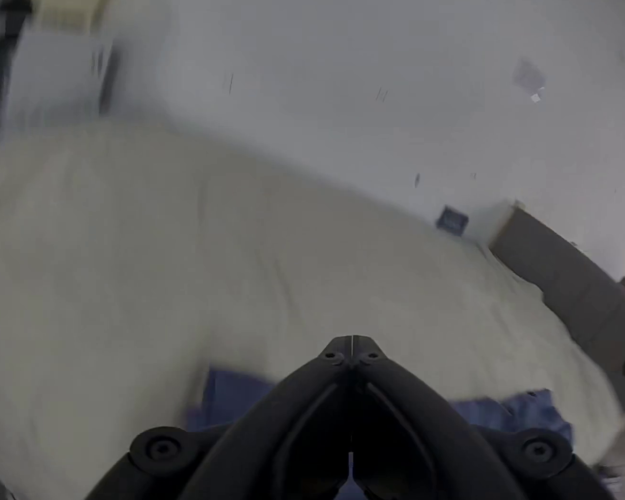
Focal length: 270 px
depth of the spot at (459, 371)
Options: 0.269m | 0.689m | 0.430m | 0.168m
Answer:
0.430m
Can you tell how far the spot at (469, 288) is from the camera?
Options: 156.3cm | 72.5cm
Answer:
72.5cm
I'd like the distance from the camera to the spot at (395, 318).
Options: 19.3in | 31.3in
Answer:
19.3in
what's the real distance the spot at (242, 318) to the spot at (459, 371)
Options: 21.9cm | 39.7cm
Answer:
39.7cm
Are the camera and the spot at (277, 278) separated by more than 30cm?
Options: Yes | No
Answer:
Yes
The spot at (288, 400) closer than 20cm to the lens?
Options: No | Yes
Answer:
Yes
